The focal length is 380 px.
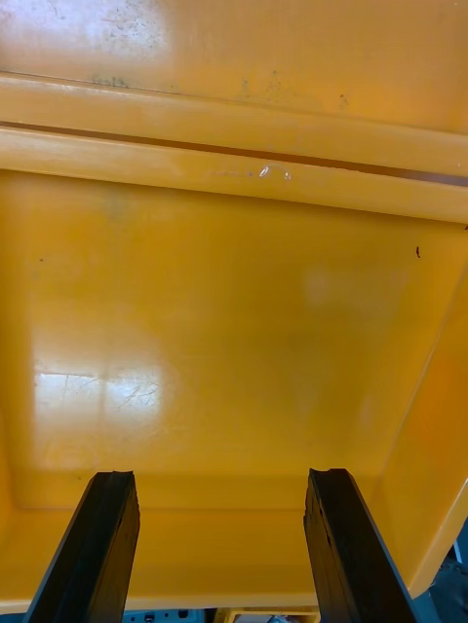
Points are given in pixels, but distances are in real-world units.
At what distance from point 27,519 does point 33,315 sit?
17.7 cm

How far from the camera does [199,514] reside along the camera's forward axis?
0.318 meters

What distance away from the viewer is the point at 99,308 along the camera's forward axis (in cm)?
23.8

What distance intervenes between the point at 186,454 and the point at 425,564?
0.190m

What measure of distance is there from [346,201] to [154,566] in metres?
0.281

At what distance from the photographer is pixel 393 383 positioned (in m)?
0.284

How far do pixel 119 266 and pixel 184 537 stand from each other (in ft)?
0.723

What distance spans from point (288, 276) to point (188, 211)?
0.241ft

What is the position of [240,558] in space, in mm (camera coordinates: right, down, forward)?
(12, 196, 290)

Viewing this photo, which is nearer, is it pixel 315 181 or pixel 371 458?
pixel 315 181

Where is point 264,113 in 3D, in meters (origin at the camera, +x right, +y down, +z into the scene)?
(0.015, -0.073, 0.146)

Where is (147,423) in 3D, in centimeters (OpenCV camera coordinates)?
(-5.6, 8.9, 28.0)

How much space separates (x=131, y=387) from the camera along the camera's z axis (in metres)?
0.265

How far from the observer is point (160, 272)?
232 mm

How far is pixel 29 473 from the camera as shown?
290 mm

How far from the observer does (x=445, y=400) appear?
0.262m

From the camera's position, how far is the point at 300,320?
25.5 cm

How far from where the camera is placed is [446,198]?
0.161 metres

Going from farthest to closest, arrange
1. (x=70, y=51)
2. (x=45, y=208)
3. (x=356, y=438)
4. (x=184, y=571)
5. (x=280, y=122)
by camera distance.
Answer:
(x=356, y=438) > (x=184, y=571) > (x=45, y=208) > (x=70, y=51) > (x=280, y=122)

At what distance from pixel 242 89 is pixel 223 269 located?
98 millimetres

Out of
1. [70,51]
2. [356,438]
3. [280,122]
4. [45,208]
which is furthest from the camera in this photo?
[356,438]

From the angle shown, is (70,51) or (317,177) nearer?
(317,177)

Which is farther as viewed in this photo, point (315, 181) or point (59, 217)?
point (59, 217)
